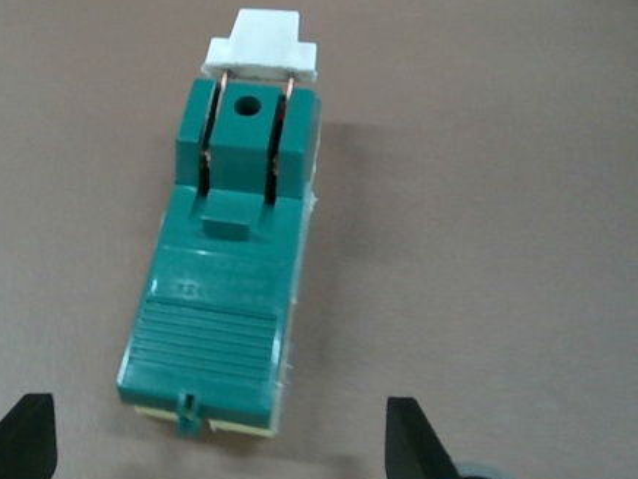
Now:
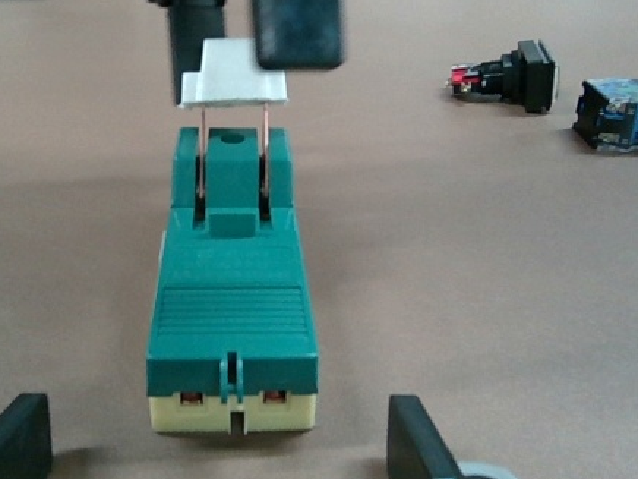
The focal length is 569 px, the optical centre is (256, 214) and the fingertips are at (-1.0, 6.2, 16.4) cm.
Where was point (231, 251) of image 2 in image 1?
[220, 260]
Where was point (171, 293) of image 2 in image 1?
[152, 308]
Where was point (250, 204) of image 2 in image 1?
[256, 189]
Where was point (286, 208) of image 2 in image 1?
[292, 199]
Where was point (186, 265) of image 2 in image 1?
[172, 272]
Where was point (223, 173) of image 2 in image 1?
[228, 156]
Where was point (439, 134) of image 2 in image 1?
[550, 31]
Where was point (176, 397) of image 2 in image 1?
[147, 408]
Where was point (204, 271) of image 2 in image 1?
[187, 284]
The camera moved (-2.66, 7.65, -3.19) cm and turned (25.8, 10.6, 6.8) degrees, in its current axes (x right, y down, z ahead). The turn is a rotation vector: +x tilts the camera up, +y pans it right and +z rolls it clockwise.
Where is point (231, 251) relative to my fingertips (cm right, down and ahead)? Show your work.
Same point in image 1: (220, 260)
Lens distortion: small
With the camera's turn undone = (220, 260) rotated by (-25.8, -10.6, -6.8) degrees = (120, 567)
Parallax in y = 567 − 251 = 316 px
Pixels from centre = 567 − 214 = 353 px
Depth = (focal length × move down − pixels from centre × move ahead) ÷ parallax = (569 × 7.65 − 353 × (-3.19)) ÷ 316 = (4352.85 − (-1126.07)) ÷ 316 = 5478.92 ÷ 316 = 17.3 cm
Right of the camera = (x − centre x) × depth ÷ focal length = (231 − 256) × 17.3 ÷ 569 = -0.8 cm
Down from the camera = (y − centre y) × depth ÷ focal length = (251 − 214) × 17.3 ÷ 569 = 1.1 cm
Offset = (right, down, depth) − fingertips = (-0.8, 1.1, 17.3) − (-1.0, 6.2, 16.4) = (0.2, -5.1, 0.9) cm
Between the fingers? no
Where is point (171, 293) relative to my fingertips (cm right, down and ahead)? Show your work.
Same point in image 1: (152, 308)
Lens distortion: small
With the camera's turn undone = (152, 308) rotated by (-25.8, -10.6, -6.8) degrees = (33, 656)
Parallax in y = 656 − 293 = 363 px
Pixels from centre = 656 − 214 = 442 px
Depth = (focal length × move down − pixels from centre × move ahead) ÷ parallax = (569 × 7.65 − 442 × (-3.19)) ÷ 363 = (4352.85 − (-1409.98)) ÷ 363 = 5762.83 ÷ 363 = 15.9 cm
Right of the camera = (x − centre x) × depth ÷ focal length = (171 − 256) × 15.9 ÷ 569 = -2.4 cm
Down from the camera = (y − centre y) × depth ÷ focal length = (293 − 214) × 15.9 ÷ 569 = 2.2 cm
Offset = (right, down, depth) − fingertips = (-2.4, 2.2, 15.9) − (-1.0, 6.2, 16.4) = (-1.4, -4.0, -0.5) cm
Between the fingers? no
